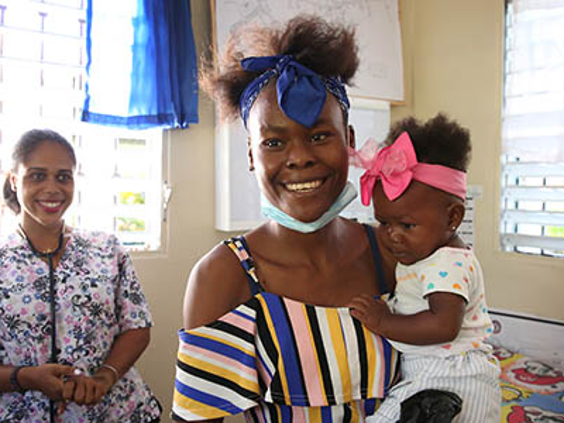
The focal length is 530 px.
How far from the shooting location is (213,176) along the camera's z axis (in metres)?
3.24

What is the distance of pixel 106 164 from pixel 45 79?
52cm

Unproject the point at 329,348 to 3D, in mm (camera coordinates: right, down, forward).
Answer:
(107, 311, 1198)

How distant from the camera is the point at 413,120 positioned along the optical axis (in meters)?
1.49

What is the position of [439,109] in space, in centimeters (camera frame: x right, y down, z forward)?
(105, -68, 352)

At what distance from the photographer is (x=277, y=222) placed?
129 cm

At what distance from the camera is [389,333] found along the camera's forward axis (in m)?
1.19

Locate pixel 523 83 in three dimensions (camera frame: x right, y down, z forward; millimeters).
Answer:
(1359, -717, 2939)

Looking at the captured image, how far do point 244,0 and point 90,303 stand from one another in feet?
6.20

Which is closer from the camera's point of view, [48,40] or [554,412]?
[554,412]

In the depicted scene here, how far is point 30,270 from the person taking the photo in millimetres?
2073

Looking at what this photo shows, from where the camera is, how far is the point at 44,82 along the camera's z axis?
277 cm

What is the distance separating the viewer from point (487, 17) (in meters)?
3.21

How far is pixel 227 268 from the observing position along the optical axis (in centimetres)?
121

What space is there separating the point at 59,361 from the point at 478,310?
5.07ft

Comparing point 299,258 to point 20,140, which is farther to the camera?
point 20,140

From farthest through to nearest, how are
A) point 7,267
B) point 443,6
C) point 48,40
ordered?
point 443,6 → point 48,40 → point 7,267

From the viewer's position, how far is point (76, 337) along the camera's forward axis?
6.84 feet

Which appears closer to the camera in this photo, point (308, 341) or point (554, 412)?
point (308, 341)

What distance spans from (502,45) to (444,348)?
7.88 feet

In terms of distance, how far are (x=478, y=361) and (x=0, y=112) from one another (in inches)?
97.2

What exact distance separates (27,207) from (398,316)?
1581mm

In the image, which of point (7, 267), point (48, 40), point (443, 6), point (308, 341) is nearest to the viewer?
point (308, 341)
